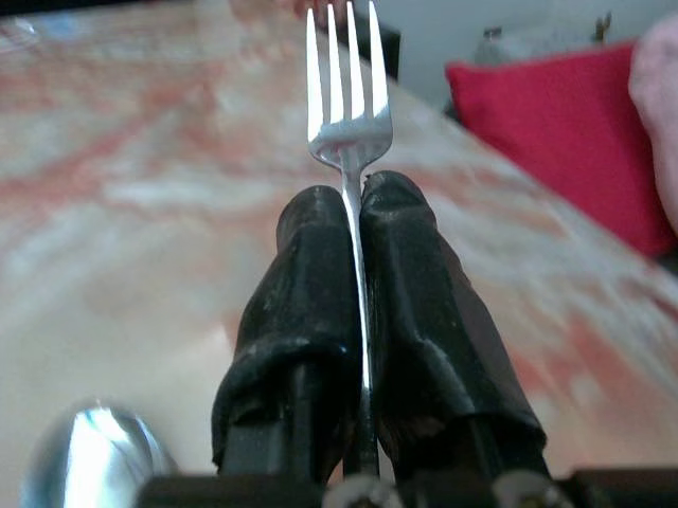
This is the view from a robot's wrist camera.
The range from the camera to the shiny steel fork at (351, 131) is 11 centimetres.
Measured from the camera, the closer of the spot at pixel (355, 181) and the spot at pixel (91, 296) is the spot at pixel (355, 181).
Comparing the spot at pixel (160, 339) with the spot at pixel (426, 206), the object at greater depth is the spot at pixel (160, 339).
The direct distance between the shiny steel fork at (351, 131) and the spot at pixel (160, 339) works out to 12 centimetres.
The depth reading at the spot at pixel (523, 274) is 20 centimetres.
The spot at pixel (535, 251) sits 21 centimetres from the camera.
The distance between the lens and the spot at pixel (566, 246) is 21 centimetres.
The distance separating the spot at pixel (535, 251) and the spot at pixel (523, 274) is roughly 2 centimetres.
